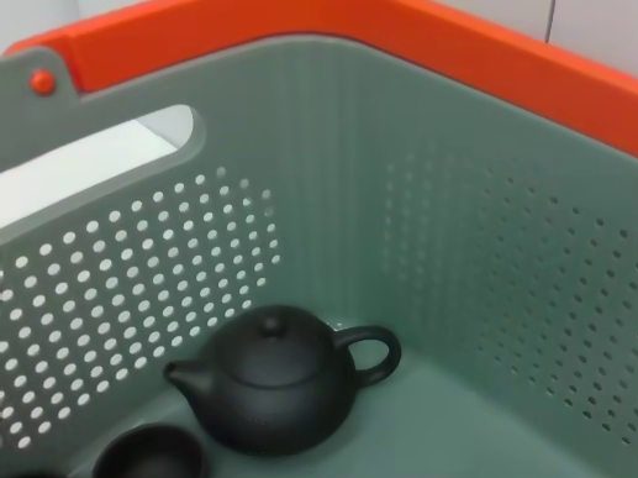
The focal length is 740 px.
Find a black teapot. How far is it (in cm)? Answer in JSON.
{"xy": [269, 388], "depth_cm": 33.7}
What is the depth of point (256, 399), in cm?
33.5
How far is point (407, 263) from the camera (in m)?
0.375
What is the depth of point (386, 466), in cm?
36.5
